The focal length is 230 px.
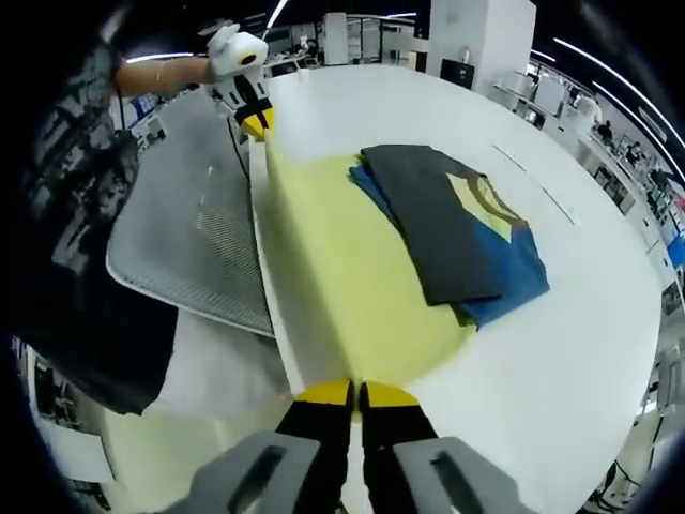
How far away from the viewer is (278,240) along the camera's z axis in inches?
10.78

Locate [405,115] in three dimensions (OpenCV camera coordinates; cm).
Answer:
(14.1, -44.1, 49.2)

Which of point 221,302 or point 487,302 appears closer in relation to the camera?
point 221,302

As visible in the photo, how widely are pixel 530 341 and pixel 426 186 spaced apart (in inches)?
10.14

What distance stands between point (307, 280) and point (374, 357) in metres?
0.10

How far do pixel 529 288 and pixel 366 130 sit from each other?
443 millimetres

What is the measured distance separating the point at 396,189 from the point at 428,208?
0.178 ft

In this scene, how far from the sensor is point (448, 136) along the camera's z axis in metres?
0.43

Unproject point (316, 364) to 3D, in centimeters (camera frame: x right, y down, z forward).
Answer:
(-3.4, 8.2, 19.7)

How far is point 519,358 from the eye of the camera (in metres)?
0.19

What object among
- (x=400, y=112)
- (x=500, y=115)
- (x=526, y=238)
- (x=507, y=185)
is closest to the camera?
(x=526, y=238)

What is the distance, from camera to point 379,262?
0.25 metres

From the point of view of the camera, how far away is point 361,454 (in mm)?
152

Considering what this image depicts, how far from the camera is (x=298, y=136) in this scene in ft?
1.39

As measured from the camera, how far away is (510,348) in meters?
0.19

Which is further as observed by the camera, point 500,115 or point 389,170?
point 500,115

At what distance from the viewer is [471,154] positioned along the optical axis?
387mm

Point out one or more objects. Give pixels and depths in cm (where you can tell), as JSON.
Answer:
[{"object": "cloth", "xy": [332, 280]}, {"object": "garment", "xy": [455, 230], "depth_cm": 26.9}, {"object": "chair", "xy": [187, 240]}]
